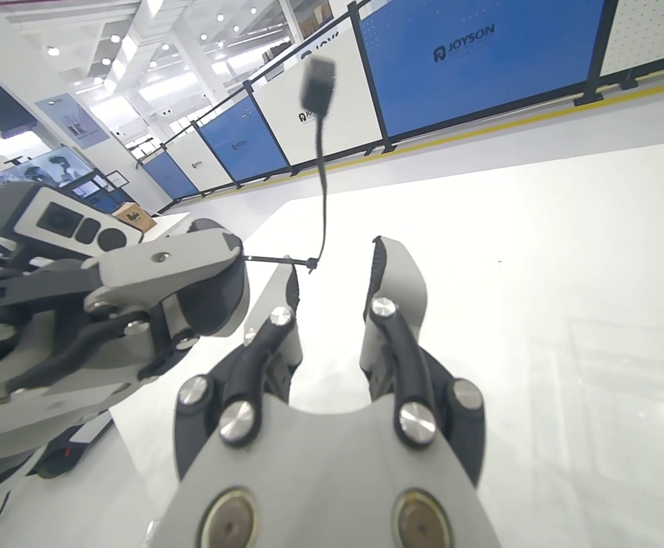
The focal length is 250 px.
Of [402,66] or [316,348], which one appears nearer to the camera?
[316,348]

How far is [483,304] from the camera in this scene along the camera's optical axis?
0.792ft

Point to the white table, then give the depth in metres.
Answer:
(519, 234), 0.282 metres

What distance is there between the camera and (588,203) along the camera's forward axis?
271 mm

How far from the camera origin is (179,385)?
32.9 cm

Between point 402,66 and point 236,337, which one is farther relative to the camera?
point 402,66

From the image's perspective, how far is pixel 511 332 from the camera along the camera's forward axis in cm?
21.3

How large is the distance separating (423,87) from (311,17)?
3814 millimetres

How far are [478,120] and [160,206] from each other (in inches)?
187.02

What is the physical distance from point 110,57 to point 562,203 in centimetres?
699.2

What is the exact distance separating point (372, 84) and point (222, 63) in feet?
13.630

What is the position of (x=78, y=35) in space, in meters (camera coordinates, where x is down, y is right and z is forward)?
(-3.783, -4.281, 3.716)

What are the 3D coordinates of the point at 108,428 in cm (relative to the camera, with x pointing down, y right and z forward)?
(91.1, -126.2, 126.7)

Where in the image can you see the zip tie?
[322, 171]

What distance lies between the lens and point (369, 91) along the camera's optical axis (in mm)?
2040

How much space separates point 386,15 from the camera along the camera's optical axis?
1.664 metres

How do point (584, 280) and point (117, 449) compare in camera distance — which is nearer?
point (584, 280)

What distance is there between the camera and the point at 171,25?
3936 mm

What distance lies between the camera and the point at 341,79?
205.8cm
